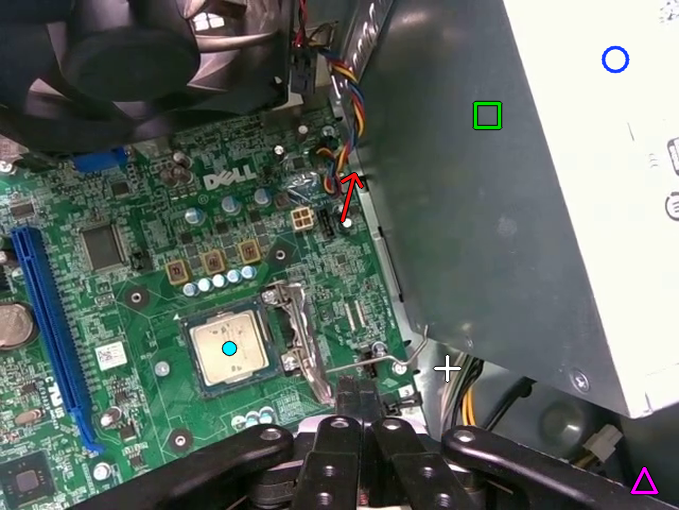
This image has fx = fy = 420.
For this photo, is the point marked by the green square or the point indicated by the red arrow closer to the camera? the point marked by the green square
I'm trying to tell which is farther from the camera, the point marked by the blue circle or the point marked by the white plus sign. the point marked by the white plus sign
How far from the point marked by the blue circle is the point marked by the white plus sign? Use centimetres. 18.2 centimeters
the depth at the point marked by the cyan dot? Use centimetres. 21.0 centimeters
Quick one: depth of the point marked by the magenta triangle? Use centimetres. 23.6 centimeters
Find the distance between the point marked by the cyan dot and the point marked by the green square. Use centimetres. 16.0 centimeters
